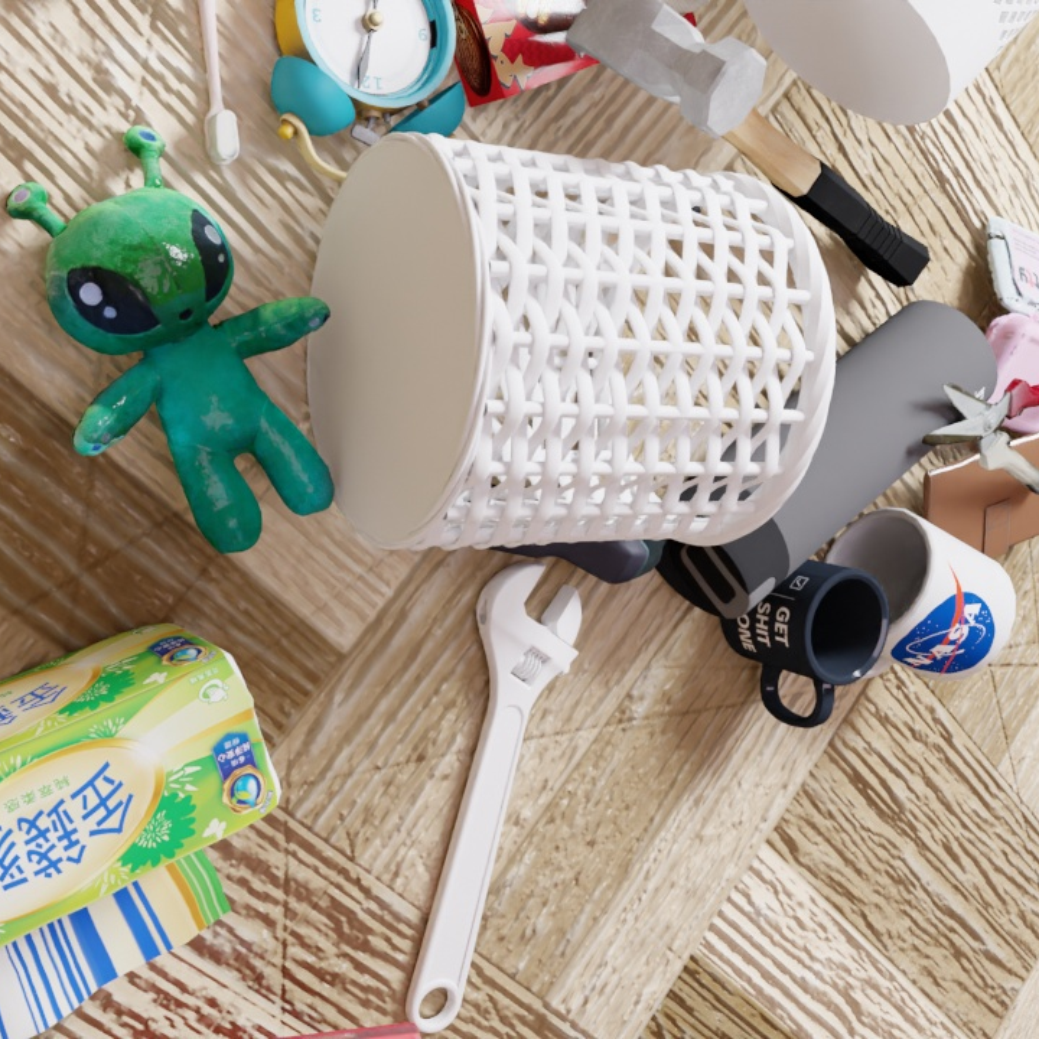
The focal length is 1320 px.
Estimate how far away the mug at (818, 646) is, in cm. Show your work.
Edge pixels: (760, 685), (886, 600)
Actual span: about 9.5 cm
Span in the image = sqrt((886 - 760)^2 + (685 - 600)^2) = 152 px
Distance = focal length * actual span / span in the image = 1320 * 9.5 / 152 = 82.5 cm
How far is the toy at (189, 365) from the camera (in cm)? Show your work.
Edge pixels: (133, 126), (324, 511)
Actual span: about 19.5 cm
Span in the image = sqrt((324 - 133)^2 + (511 - 126)^2) = 430 px
Distance = focal length * actual span / span in the image = 1320 * 19.5 / 430 = 59.9 cm
